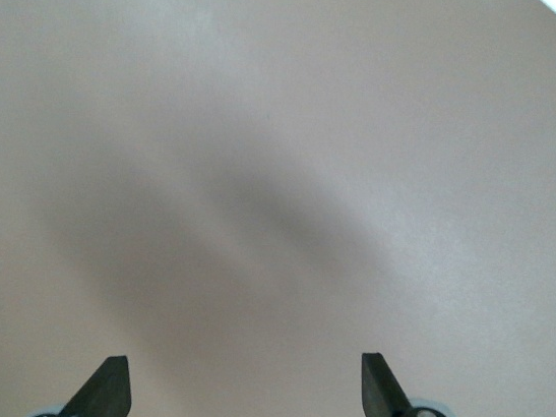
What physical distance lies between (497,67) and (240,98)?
28.3 centimetres

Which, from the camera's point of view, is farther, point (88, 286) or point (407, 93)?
point (88, 286)

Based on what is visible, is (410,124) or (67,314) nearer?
(410,124)

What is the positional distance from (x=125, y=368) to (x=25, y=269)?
476mm

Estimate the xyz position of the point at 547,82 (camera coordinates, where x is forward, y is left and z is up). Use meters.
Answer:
(0.406, -0.276, 0.129)

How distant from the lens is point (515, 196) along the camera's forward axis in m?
0.405

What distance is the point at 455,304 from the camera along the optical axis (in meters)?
0.411

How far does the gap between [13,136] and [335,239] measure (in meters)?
0.468

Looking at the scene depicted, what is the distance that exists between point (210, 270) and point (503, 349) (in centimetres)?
32.7

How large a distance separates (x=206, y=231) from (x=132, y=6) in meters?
0.314

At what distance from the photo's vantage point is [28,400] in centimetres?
51.3

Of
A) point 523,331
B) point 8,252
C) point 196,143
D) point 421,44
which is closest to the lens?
point 523,331

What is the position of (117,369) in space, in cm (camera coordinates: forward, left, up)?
(13.5, 5.6, -5.7)

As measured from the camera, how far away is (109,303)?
1.631 feet

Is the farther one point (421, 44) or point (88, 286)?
point (88, 286)

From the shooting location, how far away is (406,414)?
10.8 centimetres

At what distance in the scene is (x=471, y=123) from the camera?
41.8 cm

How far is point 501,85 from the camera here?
0.415 metres

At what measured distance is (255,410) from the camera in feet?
1.472

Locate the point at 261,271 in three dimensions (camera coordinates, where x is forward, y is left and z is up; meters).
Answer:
(0.458, 0.019, -0.073)

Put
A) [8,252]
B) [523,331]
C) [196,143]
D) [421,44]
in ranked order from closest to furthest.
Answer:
[523,331] → [421,44] → [196,143] → [8,252]

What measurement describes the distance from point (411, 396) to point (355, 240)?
0.576 ft

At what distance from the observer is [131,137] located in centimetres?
50.5
